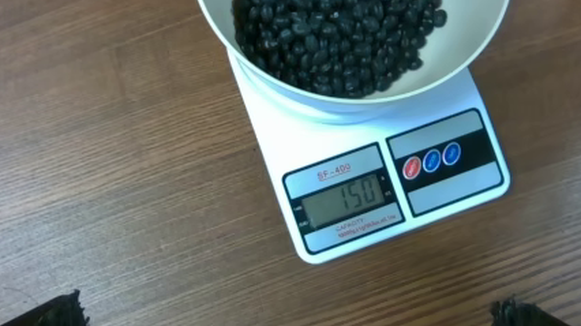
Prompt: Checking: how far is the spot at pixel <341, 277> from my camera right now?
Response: 29.7cm

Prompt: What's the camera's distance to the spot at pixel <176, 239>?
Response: 30.2cm

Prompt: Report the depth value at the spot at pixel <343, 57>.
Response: 26.8cm

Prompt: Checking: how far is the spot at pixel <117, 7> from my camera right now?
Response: 33.4cm

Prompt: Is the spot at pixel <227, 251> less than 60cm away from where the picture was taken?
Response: yes

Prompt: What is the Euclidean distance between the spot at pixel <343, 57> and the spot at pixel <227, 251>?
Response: 14.8cm

